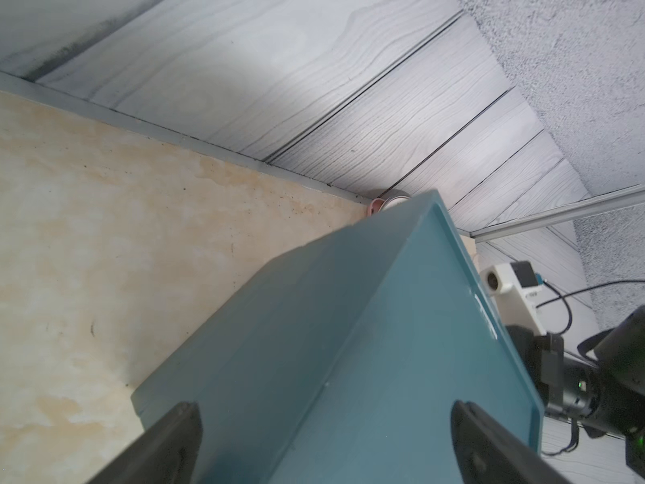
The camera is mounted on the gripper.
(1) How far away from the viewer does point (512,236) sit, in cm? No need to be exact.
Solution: 75 cm.
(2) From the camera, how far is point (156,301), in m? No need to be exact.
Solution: 0.25 m.
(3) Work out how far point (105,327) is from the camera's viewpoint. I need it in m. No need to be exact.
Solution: 0.22 m.
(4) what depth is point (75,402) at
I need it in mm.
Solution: 202 mm.
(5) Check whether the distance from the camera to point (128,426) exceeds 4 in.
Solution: Yes.
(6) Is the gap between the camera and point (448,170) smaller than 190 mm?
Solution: No.
